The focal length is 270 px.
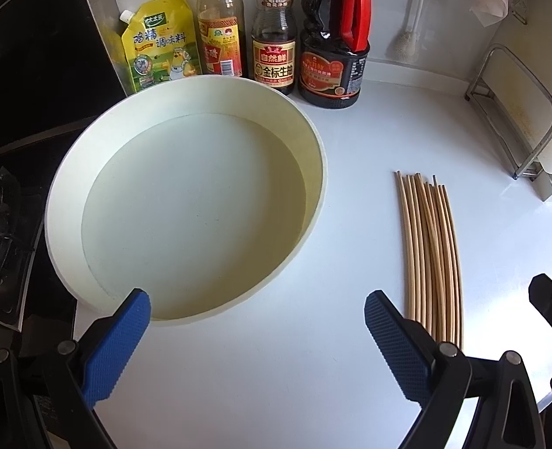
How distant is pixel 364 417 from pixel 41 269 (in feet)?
1.36

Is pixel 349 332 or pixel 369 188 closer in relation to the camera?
pixel 349 332

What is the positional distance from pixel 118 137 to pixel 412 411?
1.538 ft

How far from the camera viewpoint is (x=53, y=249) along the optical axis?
0.603 ft

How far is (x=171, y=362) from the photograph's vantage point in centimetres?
21.6

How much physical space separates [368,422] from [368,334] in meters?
0.09

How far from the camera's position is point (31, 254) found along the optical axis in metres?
0.26

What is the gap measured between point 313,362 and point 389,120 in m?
0.35

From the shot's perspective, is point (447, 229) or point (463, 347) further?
point (447, 229)

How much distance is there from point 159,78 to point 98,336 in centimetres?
42.4

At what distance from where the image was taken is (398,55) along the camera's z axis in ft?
1.21

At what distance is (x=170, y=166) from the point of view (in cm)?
29.1

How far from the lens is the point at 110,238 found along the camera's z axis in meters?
0.25

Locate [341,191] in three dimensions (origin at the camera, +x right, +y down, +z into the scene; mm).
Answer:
(78, -39, 308)

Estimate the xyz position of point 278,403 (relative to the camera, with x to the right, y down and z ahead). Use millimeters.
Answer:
(5, 162, 204)

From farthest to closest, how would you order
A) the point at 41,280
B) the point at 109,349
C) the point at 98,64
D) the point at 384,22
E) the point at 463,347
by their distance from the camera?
the point at 384,22 → the point at 98,64 → the point at 41,280 → the point at 463,347 → the point at 109,349

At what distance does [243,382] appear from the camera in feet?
0.70

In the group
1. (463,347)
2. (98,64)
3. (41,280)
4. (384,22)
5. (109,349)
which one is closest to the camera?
(109,349)

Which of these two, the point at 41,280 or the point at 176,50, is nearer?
the point at 41,280

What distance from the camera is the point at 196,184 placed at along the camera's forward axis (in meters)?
0.28

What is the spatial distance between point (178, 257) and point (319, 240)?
0.14m

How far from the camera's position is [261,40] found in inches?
11.76

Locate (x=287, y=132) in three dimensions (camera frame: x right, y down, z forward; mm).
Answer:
(14, -103, 289)
